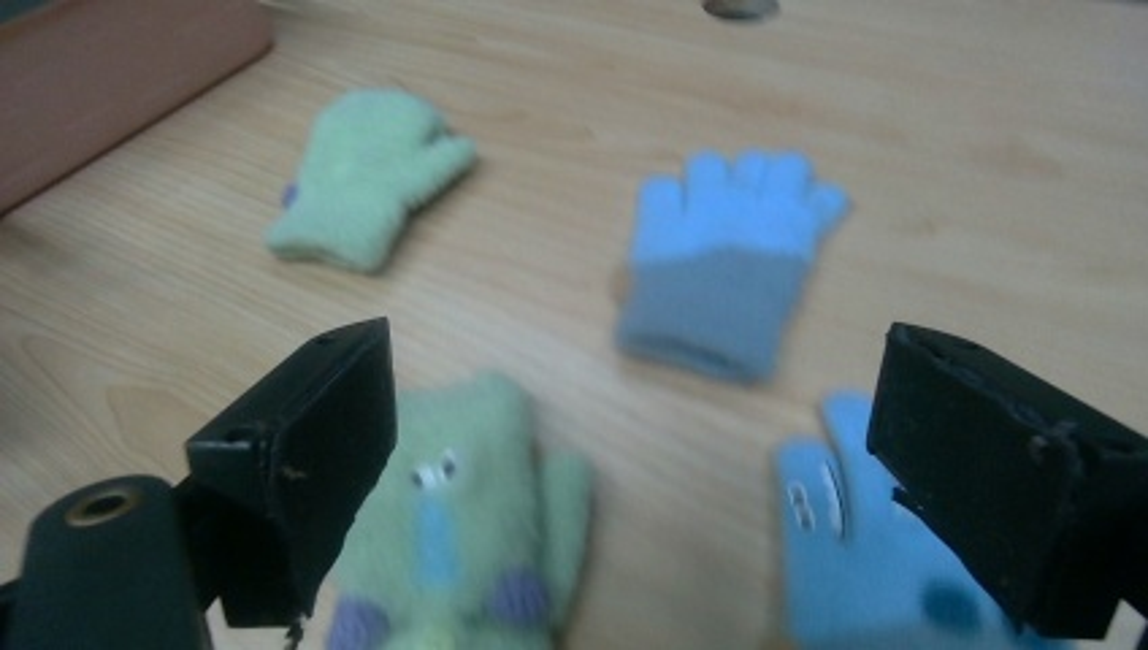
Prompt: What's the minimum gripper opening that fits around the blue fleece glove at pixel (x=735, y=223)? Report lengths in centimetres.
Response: around 7.0 centimetres

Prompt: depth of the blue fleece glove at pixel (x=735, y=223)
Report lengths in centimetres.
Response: around 24.8 centimetres

